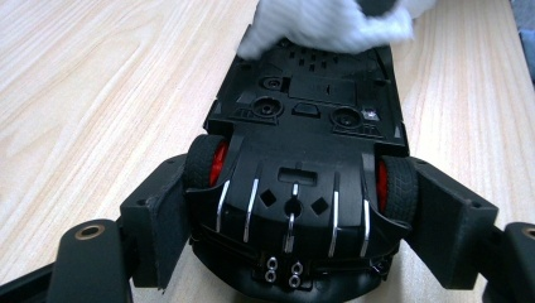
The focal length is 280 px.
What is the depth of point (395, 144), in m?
0.079
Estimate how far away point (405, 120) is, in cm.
13.5
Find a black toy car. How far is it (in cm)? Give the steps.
Location: (299, 174)
Edge pixels: (184, 171), (413, 171)
Size in pixels = 413 - 184 = 229 px
True size ≈ 6.2 cm
Distance = focal length * true size / size in pixels = 280 * 6.2 / 229 = 7.6 cm
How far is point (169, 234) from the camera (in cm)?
6.8
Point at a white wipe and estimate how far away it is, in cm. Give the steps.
Location: (323, 24)
Edge pixels: (250, 29), (411, 29)
Size in pixels = 411 - 250 = 161 px
True size ≈ 6.6 cm
Distance = focal length * true size / size in pixels = 280 * 6.6 / 161 = 11.5 cm
